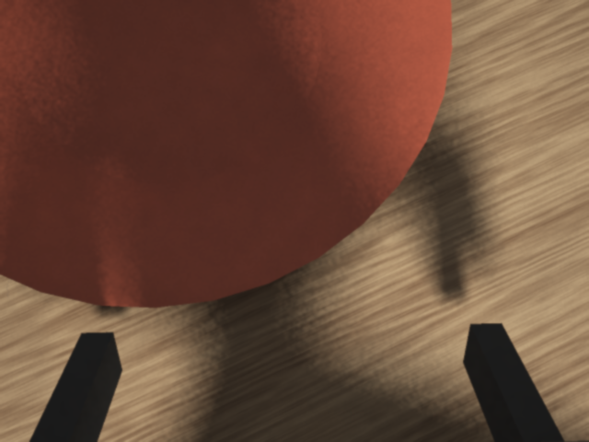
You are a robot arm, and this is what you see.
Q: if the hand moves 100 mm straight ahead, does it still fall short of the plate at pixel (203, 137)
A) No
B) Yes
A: A)
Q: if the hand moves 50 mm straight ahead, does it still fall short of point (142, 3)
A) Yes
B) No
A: A)
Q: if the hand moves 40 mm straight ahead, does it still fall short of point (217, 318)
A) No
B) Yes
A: A)
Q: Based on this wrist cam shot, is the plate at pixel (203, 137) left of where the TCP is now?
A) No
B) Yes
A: B)
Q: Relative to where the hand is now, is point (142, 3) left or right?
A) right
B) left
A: B)
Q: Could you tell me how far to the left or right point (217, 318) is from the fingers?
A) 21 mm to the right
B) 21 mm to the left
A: B)
